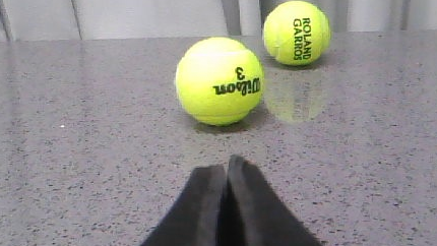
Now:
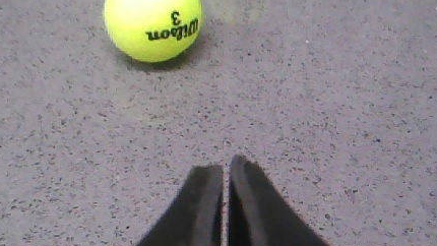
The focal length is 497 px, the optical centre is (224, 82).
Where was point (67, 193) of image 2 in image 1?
[144, 217]
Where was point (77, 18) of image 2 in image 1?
[150, 104]
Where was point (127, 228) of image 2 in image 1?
hidden
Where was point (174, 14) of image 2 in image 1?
[238, 69]
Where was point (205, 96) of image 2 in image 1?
[273, 147]
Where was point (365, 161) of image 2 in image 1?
out of view
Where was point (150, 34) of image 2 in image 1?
[218, 87]
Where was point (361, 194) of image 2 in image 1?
out of view
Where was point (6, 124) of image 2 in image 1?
[87, 173]
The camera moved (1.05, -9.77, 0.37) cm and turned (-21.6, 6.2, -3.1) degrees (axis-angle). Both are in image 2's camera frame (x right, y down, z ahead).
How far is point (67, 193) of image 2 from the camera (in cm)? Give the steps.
Same point in image 1: (144, 217)
Lens distortion: small
Without the rotation = (144, 217) rotated by (21.6, -6.2, 3.1) degrees = (88, 21)
Disparity in y = 21 - 193 = -172 px
Pixels from centre = 21 - 82 = -61 px
Depth = (focal length * move down - pixels from centre * move ahead) / disparity = (497 * (-9.77) - (-61) * 0.37) / (-172) = (-4855.69 - (-22.57)) / (-172) = -4833.12 / (-172) = 28.1 cm
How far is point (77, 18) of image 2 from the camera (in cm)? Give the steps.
Same point in image 1: (150, 104)
Lens distortion: small
Without the rotation = (150, 104) rotated by (21.6, -6.2, 3.1) degrees = (91, -98)
Disparity in y = -98 - 18 = -116 px
Pixels from centre = -98 - 82 = -180 px
Depth = (focal length * move down - pixels from centre * move ahead) / disparity = (497 * (-9.77) - (-180) * 0.37) / (-116) = (-4855.69 - (-66.6)) / (-116) = -4789.09 / (-116) = 41.3 cm
